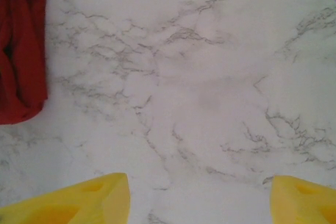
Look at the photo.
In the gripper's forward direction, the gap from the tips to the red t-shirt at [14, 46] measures 0.287 m.
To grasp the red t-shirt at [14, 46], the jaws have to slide left.
